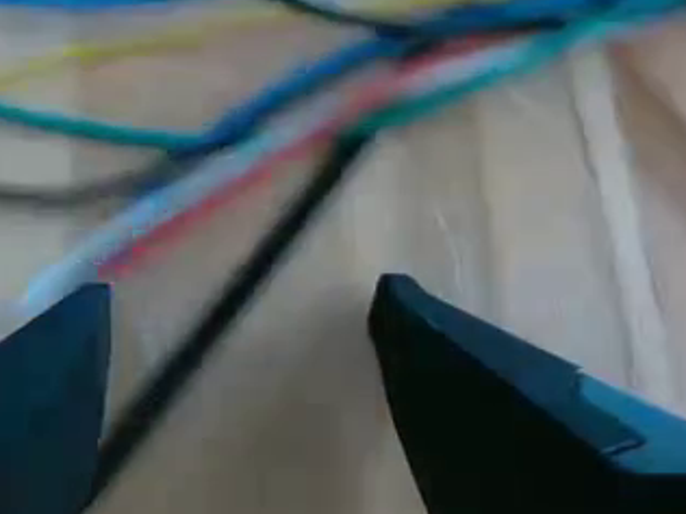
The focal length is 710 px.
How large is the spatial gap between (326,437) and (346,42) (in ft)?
0.22

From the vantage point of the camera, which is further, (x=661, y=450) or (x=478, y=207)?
(x=478, y=207)

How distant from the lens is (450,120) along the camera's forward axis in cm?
12.4

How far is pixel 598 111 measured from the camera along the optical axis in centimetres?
12.7

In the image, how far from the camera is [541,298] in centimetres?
12.0

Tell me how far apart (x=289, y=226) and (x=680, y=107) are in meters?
0.07

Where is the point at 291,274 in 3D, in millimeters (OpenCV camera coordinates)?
(-9, 3, 116)

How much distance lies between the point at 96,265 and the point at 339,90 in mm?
51

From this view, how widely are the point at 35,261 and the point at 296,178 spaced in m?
0.05

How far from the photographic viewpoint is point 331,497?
111mm

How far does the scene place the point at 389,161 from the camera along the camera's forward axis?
12.1 cm

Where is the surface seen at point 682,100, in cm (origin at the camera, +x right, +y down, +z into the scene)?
(5.6, -2.7, 12.9)

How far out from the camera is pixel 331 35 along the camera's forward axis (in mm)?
124

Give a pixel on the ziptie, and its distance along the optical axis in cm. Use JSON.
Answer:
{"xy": [224, 324], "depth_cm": 11.3}

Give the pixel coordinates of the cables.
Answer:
(378, 9)

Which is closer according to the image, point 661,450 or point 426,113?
point 661,450

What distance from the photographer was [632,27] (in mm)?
131

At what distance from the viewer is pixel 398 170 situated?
0.12m
